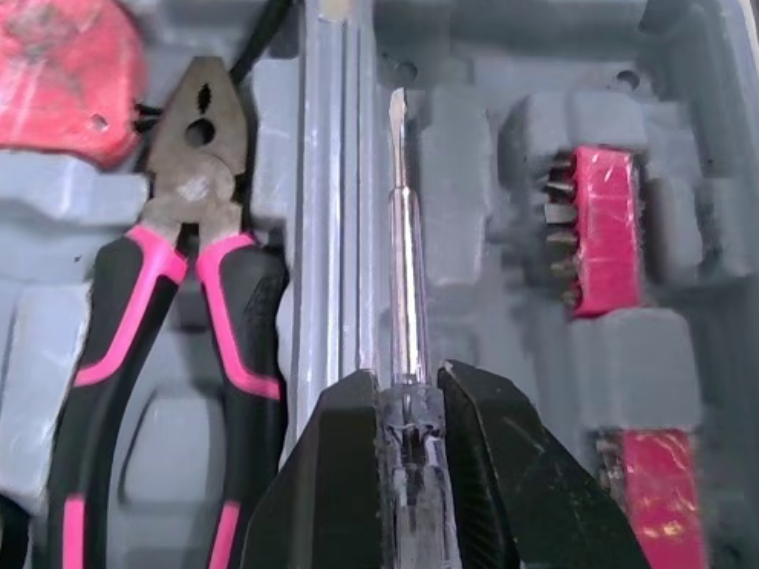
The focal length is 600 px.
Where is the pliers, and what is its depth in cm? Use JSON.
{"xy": [196, 153], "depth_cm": 16.3}
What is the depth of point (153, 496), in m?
0.143
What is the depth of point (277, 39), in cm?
17.7
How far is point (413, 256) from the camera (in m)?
0.113
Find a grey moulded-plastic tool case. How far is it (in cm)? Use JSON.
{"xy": [524, 65], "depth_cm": 18.5}
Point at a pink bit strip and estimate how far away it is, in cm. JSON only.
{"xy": [162, 263], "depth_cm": 15.1}
